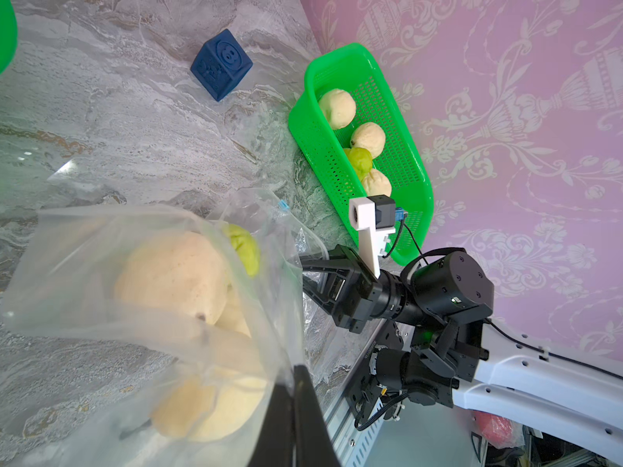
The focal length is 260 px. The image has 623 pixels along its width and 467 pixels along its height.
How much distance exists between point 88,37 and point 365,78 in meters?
0.475

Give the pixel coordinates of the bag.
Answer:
(85, 250)

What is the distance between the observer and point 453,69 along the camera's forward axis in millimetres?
533

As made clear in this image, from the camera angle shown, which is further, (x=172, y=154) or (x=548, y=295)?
(x=548, y=295)

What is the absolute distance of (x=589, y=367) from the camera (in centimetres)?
30.4

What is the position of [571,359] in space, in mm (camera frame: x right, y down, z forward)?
(284, 130, 312)

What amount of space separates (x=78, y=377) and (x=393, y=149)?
0.640m

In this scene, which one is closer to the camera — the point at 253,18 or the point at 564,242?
the point at 253,18

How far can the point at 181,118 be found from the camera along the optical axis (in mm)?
338

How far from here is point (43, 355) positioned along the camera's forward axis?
214mm

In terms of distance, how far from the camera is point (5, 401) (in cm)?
19.6

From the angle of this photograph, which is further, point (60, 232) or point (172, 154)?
point (172, 154)

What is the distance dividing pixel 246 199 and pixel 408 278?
24.6 cm

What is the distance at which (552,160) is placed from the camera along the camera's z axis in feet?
1.682

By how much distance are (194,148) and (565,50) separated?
1.964 feet

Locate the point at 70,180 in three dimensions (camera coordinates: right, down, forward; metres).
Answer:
(-0.244, -0.050, 0.247)

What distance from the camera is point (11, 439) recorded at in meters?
0.196

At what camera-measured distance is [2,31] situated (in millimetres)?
161
